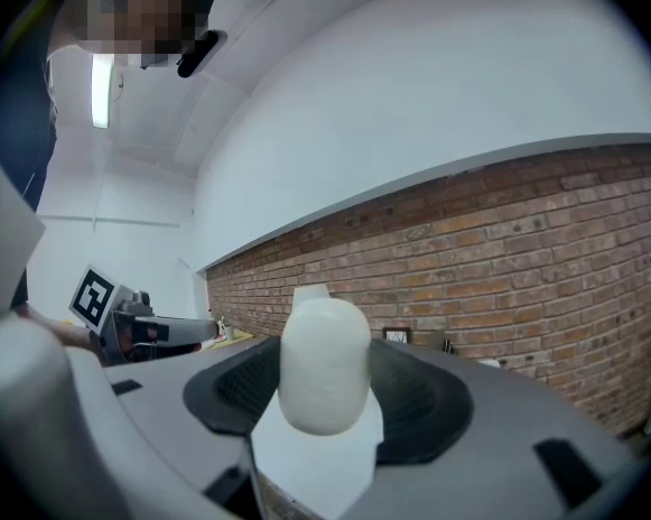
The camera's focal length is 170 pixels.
Which is farther away in this picture, point (212,228) or point (405,302)?
Options: point (405,302) | point (212,228)
point (212,228)
is point (366,111) more distant from the lens than point (221,209)
Options: No | Yes
No
the depth at point (440,269)?
Options: 1.124 meters | 0.535 meters
0.535 meters
For this image, determine the depth of point (183,293).
Options: 11.442 meters | 6.190 meters | 1.811 meters | 3.348 meters
1.811 meters
How far would I have to move to get from point (366,111) to point (183,293) in a straight line?
Options: 4.395 meters | 2.568 meters
2.568 meters
